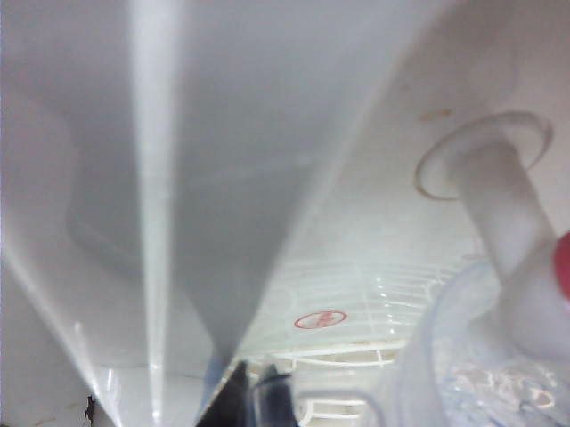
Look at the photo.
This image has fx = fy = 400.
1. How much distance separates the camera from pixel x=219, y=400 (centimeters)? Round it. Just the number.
8
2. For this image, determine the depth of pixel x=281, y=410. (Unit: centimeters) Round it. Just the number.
8
